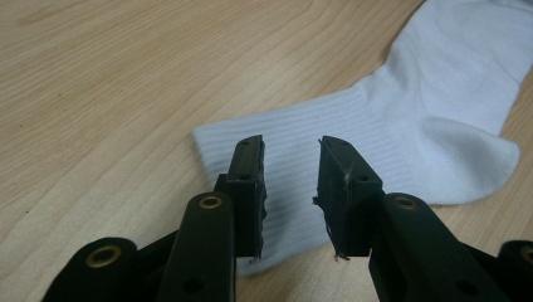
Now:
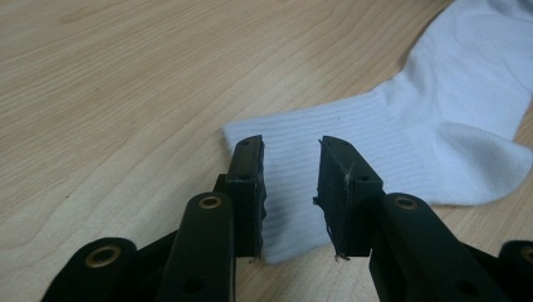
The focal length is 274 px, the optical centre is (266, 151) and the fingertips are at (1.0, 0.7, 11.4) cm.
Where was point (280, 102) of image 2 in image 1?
[256, 102]
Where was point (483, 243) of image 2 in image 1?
[470, 243]
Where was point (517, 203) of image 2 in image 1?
[504, 200]
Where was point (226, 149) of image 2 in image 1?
[198, 154]
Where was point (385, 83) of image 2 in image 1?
[366, 78]
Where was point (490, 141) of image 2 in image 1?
[476, 136]
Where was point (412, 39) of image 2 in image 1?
[396, 30]
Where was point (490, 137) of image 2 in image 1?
[476, 132]
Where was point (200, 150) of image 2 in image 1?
[171, 156]
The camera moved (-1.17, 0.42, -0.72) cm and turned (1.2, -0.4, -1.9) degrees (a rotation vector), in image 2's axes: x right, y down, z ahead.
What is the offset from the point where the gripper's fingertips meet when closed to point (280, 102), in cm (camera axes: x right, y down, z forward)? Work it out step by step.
In image 1: (256, 102)
Lens distortion: small
With the camera's turn undone = (256, 102) rotated by (-1.2, 0.4, 1.9) degrees = (259, 108)
Disparity in x = 259 - 280 = -21 px
Pixels from centre = 259 - 266 = -7 px
Depth = (focal length · move right - pixels from centre · move ahead) / disparity = (274 · (-1.17) - (-7) · (-0.72)) / (-21) = (-320.58 - 5.04) / (-21) = -325.62 / (-21) = 15.5 cm
Right of the camera = (x - centre x) · depth / focal length = (280 - 266) · 15.5 / 274 = 0.8 cm
Down from the camera = (y - centre y) · depth / focal length = (102 - 151) · 15.5 / 274 = -2.8 cm
From the fingertips = (right, down, depth) - fingertips = (0.8, -2.8, 15.5) - (1.0, 0.7, 11.4) = (-0.2, -3.5, 4.1) cm
Would the fingertips close on that exact spot? no
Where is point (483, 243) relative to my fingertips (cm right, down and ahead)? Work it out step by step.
In image 1: (470, 243)
Lens distortion: small
With the camera's turn undone = (470, 243) rotated by (-1.2, 0.4, 1.9) degrees = (471, 257)
Disparity in y = 257 - 243 = 14 px
Pixels from centre = 257 - 151 = 106 px
Depth = (focal length · move down - pixels from centre · move ahead) / disparity = (274 · 0.42 - 106 · (-0.72)) / 14 = (115.08 - (-76.32)) / 14 = 191.4 / 14 = 13.7 cm
Right of the camera = (x - centre x) · depth / focal length = (483 - 266) · 13.7 / 274 = 10.8 cm
Down from the camera = (y - centre y) · depth / focal length = (243 - 151) · 13.7 / 274 = 4.6 cm
From the fingertips = (right, down, depth) - fingertips = (10.8, 4.6, 13.7) - (1.0, 0.7, 11.4) = (9.8, 3.9, 2.3) cm
Would the fingertips close on that exact spot? no
